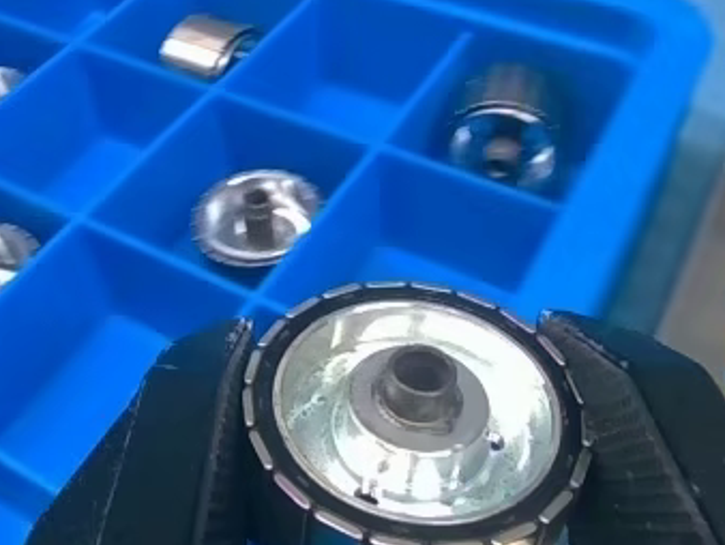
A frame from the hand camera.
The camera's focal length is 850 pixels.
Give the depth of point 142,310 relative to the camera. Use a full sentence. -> Measured from the camera, point 142,310 is 215 mm away.
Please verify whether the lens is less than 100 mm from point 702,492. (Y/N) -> Y.
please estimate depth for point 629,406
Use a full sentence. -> The distance between the lens and point 629,406 is 78 mm.
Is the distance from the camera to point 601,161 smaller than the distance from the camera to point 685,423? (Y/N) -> N.
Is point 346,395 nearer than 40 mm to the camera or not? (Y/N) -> N.
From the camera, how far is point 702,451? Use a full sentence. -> Point 702,451 is at a depth of 71 mm.
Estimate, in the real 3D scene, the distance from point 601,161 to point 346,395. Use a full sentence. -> Measured in 3D, the distance from point 601,161 to point 346,395 is 126 mm.
